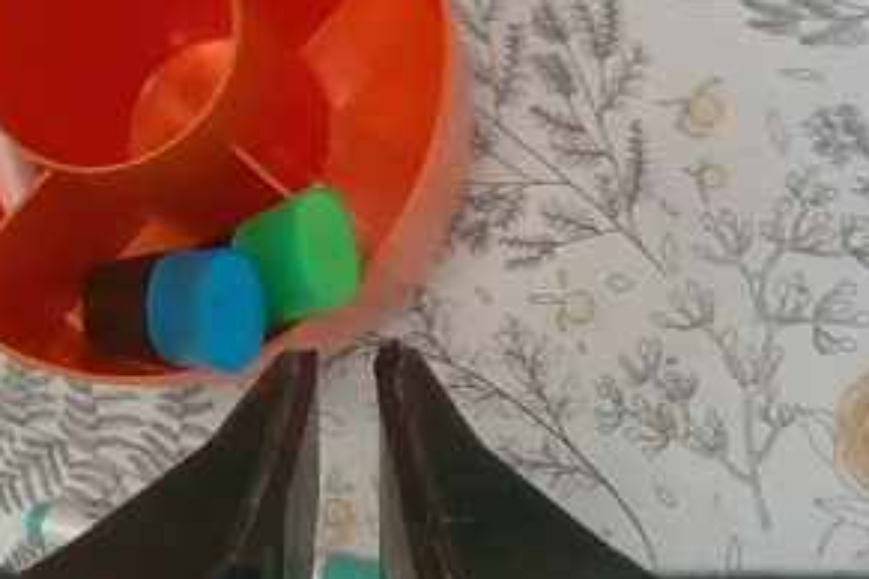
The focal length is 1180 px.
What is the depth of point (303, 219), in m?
0.24
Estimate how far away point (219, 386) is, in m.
0.36
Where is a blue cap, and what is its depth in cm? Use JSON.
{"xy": [207, 308], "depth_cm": 24.5}
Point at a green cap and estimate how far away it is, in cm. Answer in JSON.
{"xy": [306, 249], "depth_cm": 24.4}
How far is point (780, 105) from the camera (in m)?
0.34
